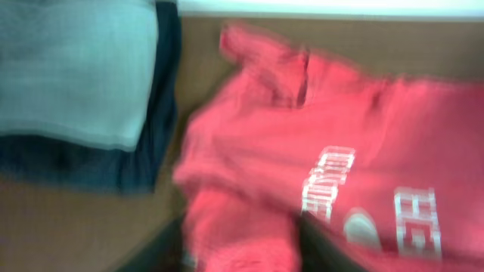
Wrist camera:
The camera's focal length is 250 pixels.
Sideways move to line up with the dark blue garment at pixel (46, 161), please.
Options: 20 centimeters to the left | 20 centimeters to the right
20 centimeters to the left
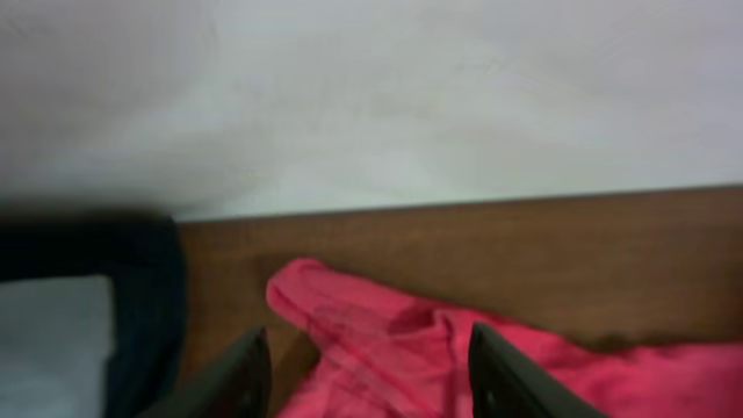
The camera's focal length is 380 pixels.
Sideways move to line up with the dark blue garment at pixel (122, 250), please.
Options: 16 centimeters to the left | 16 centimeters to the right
16 centimeters to the left
